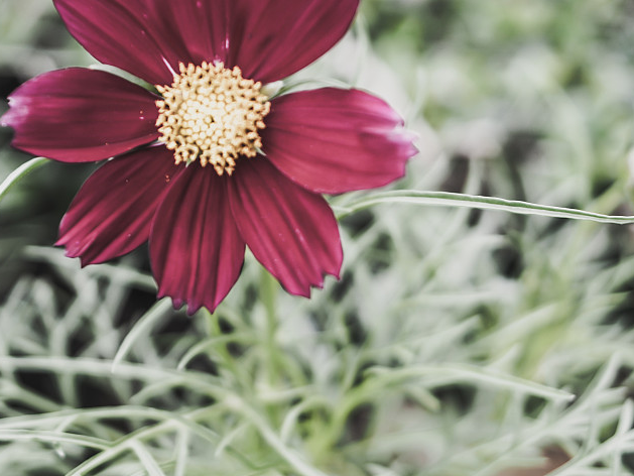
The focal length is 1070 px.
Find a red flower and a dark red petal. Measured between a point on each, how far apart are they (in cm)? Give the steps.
Red flower: at (209, 116), depth: about 16.6 cm
Dark red petal: at (80, 115), depth: about 15.9 cm
Difference in the image plane: about 1.9 cm
Depth difference = 16.6 - 15.9 = 0.7 cm
Distance = sqrt(difference in the image plane^2 + depth difference^2) = sqrt(1.9^2 + 0.7^2) = 2.0 cm
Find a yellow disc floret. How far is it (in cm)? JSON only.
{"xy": [212, 116], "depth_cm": 16.6}
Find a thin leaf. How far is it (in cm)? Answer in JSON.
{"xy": [482, 203], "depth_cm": 13.9}
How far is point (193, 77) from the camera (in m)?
0.17
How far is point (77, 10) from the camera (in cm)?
15.7
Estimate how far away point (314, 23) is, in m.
0.16
